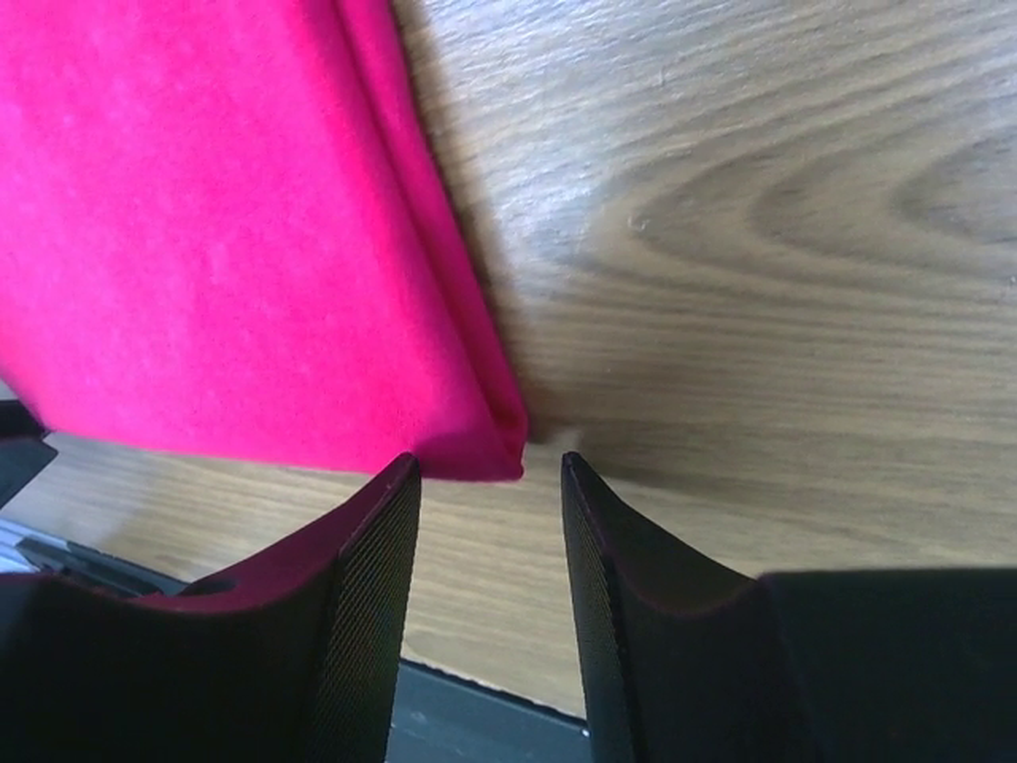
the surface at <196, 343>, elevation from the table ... 0.6 in.
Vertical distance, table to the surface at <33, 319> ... 0.7 in.
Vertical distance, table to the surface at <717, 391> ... 0.0 in.
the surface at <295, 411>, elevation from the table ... 0.6 in.
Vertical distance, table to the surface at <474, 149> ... 0.0 in.
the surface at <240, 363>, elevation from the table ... 0.6 in.
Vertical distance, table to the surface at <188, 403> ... 0.7 in.
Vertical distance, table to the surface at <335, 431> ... 0.6 in.
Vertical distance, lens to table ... 4.0 in.
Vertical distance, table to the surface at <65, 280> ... 0.6 in.
